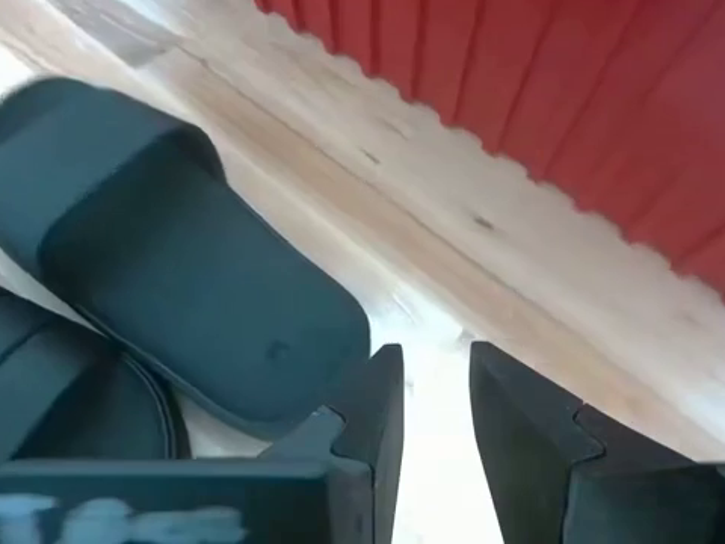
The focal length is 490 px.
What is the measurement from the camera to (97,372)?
190 mm

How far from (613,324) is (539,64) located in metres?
0.136

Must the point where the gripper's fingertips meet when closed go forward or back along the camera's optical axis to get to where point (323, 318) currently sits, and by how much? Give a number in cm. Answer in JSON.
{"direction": "forward", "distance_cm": 11.0}

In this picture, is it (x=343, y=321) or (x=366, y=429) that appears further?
(x=343, y=321)

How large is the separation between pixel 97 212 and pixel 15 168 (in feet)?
0.157

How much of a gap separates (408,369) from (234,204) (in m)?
0.113

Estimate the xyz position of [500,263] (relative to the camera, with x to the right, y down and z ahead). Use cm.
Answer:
(7.5, -0.4, 26.2)

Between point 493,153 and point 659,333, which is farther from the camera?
point 493,153

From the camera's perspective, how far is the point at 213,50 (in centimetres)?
32.9

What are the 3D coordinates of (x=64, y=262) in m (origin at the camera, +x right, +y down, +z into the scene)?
(-0.117, -0.004, 0.199)

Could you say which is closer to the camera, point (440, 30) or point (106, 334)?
point (106, 334)

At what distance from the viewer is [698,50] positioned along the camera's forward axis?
0.173 meters

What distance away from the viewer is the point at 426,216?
274 millimetres

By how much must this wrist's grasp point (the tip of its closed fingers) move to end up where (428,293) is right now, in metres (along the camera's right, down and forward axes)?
(0.017, -0.008, 0.144)

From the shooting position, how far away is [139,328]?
8.25 inches

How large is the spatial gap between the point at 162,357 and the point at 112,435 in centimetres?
3.6

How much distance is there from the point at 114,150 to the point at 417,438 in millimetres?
181

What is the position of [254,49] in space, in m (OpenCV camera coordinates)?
(-0.071, -0.148, 0.330)

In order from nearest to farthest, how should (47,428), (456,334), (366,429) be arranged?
(366,429) → (47,428) → (456,334)

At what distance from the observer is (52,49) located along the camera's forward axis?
32.4 centimetres

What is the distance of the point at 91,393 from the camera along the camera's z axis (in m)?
0.186

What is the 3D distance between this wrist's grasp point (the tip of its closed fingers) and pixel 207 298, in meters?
0.139

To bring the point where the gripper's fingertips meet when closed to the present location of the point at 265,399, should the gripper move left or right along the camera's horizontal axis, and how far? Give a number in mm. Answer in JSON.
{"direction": "left", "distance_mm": 56}

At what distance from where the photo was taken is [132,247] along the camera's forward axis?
0.691 feet

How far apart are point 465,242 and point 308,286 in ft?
0.309

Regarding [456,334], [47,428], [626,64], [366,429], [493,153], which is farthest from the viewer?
[493,153]

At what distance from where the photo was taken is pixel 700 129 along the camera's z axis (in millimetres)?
196
